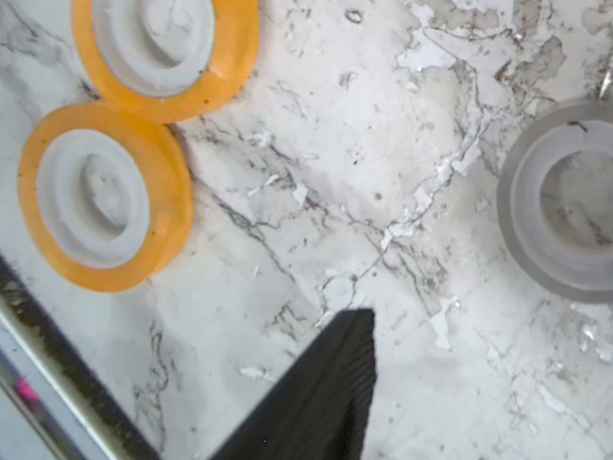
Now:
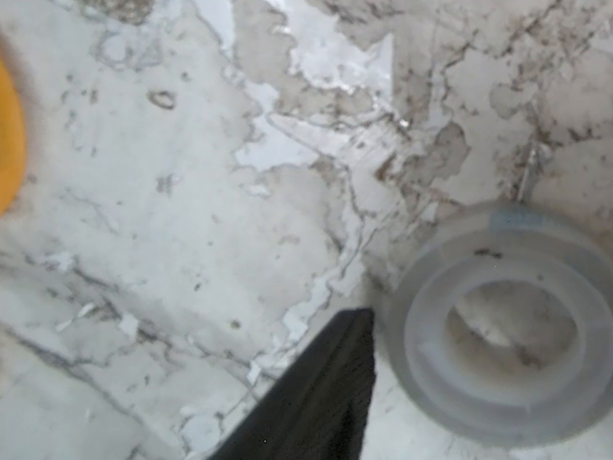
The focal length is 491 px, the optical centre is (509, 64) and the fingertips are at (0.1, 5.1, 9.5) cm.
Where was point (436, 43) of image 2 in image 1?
out of view
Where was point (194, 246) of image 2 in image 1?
[357, 129]
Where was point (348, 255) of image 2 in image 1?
[468, 140]
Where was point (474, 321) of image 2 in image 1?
[561, 201]
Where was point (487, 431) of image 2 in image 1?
[568, 285]
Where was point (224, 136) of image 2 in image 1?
[392, 44]
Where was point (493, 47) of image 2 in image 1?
out of view
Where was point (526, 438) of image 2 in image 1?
[600, 295]
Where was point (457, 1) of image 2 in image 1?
out of view
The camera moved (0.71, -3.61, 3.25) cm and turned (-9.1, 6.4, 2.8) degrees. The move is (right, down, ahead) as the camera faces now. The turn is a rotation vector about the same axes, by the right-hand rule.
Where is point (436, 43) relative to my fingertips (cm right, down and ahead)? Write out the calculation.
In image 1: out of view, so can't triangulate
Depth: about 8.5 cm
Right of the camera = (x - centre x) * depth / focal length = (436 - 509) * 8.5 / 491 = -1.3 cm
Down from the camera = (y - centre y) * depth / focal length = (43 - 64) * 8.5 / 491 = -0.4 cm
From the fingertips = (right, down, depth) - fingertips = (-1.3, -0.4, 8.5) - (0.1, 5.1, 9.5) = (-1.4, -5.5, -1.0) cm
Is that point where the fingertips would close? no
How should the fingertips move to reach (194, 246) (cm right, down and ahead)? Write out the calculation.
In image 1: (357, 129)
Lens distortion: small
Without the rotation = (357, 129) rotated by (9.1, -6.4, -2.8) degrees = (298, 61)
Shift in y = 61 - 246 = -185 px
Pixels from centre = 61 - 64 = -3 px
Depth = (focal length * move down - pixels from centre * move ahead) / shift = (491 * (-3.61) - (-3) * 3.25) / (-185) = (-1772.51 - (-9.75)) / (-185) = -1762.76 / (-185) = 9.5 cm
Right of the camera: about -6.1 cm
Down from the camera: about 3.3 cm
From the fingertips = (right, down, depth) - fingertips = (-6.1, 3.3, 9.5) - (0.1, 5.1, 9.5) = (-6.2, -1.8, 0.0) cm
Is that point where the fingertips would close? no
